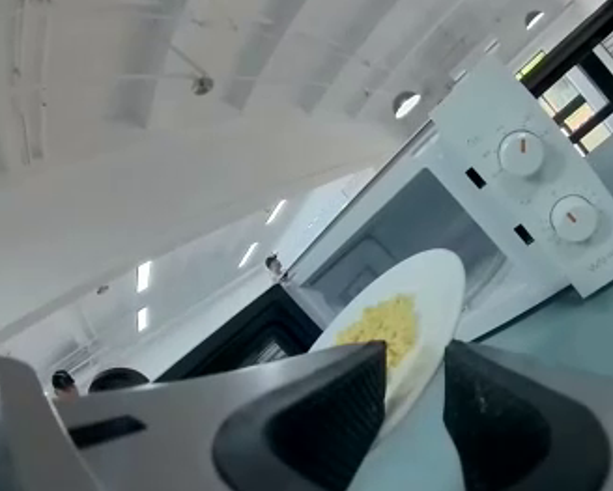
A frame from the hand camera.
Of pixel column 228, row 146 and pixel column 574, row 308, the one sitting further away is pixel column 228, row 146.
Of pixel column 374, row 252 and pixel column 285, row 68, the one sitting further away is pixel column 285, row 68.
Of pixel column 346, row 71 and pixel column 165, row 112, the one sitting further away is pixel column 346, row 71.
